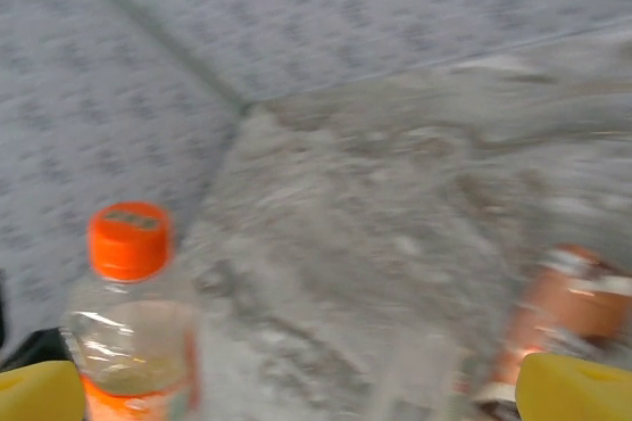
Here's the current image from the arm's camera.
**If you push the brown bottle seen at (566,313) sideways from its left side, as seen from the camera, does it move toward the gripper or away from the gripper?
[1] away from the gripper [2] toward the gripper**
1

**Which way, left or right in the camera's view, would the held bottle seen at (129,313) move if kicked on the side turned away from the brown bottle seen at (566,313)?
[1] left [2] right**
2

